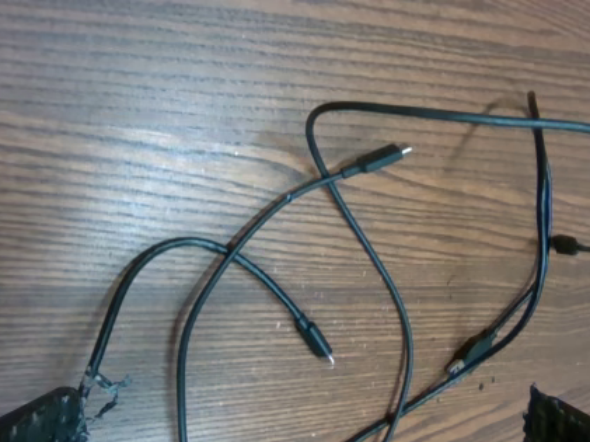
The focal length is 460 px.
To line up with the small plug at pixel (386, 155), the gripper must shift right.
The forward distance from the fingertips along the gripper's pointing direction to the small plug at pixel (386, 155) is 20 centimetres.
